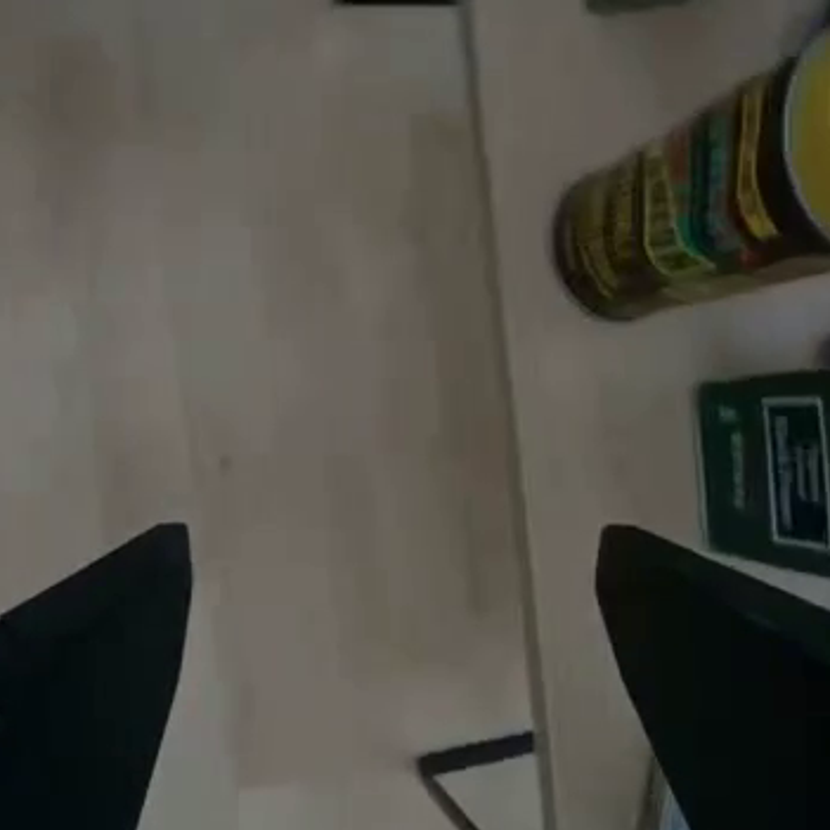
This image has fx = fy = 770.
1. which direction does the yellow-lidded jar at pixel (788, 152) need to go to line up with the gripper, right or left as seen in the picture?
Left.
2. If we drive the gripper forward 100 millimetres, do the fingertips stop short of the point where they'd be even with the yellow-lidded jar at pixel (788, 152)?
No.
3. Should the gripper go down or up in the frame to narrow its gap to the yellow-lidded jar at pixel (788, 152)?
Up.
